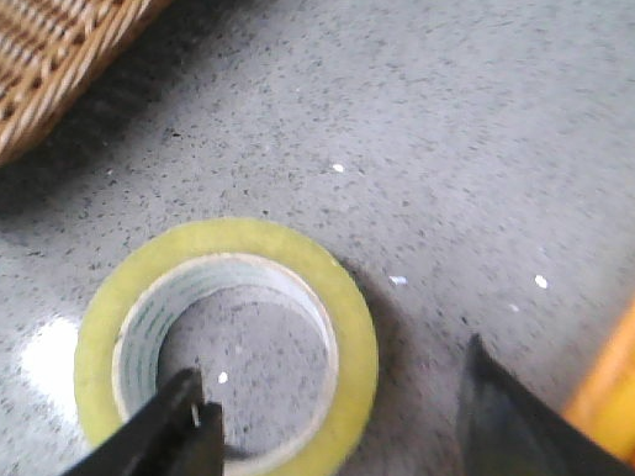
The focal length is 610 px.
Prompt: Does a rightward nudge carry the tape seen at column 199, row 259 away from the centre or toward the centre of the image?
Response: toward the centre

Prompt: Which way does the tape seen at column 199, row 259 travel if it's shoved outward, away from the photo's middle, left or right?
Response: left

